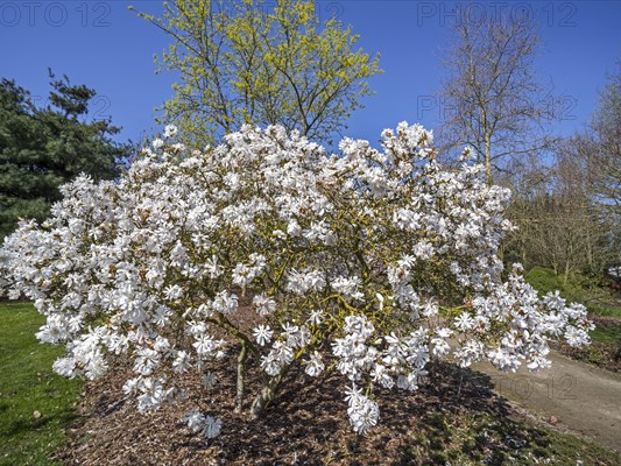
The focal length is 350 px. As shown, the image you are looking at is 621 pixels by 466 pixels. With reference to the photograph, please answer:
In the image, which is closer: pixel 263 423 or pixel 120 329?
pixel 120 329

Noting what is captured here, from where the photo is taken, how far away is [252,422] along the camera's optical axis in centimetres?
489

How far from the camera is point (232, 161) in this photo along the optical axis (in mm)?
5311

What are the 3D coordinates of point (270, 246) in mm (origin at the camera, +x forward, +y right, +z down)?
(4550, -523, 174)

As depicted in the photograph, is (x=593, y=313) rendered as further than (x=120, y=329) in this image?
Yes

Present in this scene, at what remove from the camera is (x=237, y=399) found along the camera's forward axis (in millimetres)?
5218

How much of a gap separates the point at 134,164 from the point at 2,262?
2.31 meters

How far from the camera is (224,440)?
177 inches

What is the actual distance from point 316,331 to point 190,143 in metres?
10.7

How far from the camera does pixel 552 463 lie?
473cm

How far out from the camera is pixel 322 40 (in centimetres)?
1313

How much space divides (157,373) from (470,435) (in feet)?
16.4

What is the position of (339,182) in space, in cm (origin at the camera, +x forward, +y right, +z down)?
(399, 33, -58)

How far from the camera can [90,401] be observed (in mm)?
5936

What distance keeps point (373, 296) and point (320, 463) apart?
219cm

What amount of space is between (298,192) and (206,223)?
3.79 feet

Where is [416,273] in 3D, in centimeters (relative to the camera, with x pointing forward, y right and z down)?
(452, 135, 51)

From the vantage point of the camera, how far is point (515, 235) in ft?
60.1

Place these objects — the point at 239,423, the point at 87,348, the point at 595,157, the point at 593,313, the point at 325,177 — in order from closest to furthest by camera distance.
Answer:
the point at 87,348, the point at 325,177, the point at 239,423, the point at 595,157, the point at 593,313

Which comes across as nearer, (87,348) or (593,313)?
(87,348)

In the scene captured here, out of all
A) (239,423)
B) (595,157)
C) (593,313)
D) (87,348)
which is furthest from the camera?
(593,313)

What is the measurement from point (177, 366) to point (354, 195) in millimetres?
2646

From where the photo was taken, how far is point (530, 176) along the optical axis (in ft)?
51.5
